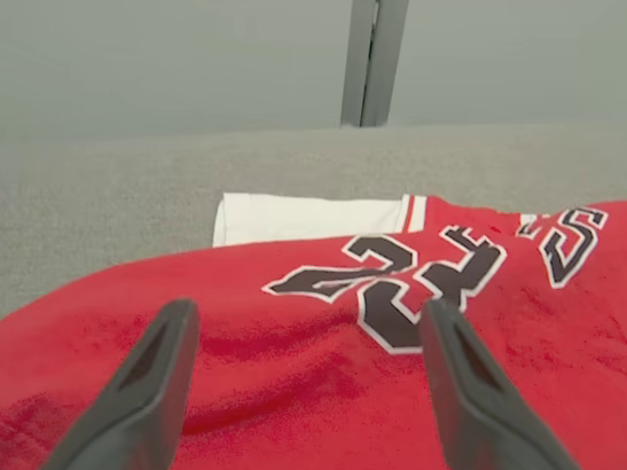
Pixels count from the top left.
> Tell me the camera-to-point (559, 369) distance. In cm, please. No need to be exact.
26 cm
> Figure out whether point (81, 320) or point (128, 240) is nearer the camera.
point (81, 320)
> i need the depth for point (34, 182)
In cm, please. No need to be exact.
38 cm
